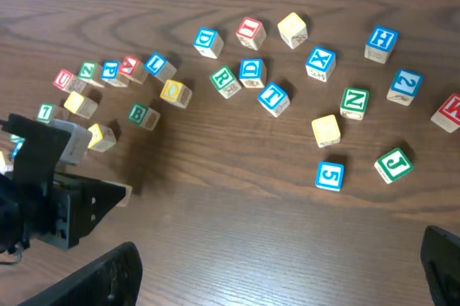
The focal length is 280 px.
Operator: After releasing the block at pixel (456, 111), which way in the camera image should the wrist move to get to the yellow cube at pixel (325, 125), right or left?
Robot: Left.
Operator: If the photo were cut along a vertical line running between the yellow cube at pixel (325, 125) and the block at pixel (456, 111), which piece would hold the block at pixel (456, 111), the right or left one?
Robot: Right.
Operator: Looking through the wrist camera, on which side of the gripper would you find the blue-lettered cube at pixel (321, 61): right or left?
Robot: Right.
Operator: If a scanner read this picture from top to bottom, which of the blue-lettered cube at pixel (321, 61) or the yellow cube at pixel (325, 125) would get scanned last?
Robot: The yellow cube.
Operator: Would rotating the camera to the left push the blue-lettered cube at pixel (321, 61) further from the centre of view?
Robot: Yes.
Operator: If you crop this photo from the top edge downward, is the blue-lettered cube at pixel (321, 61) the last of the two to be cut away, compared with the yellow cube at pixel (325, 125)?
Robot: No.
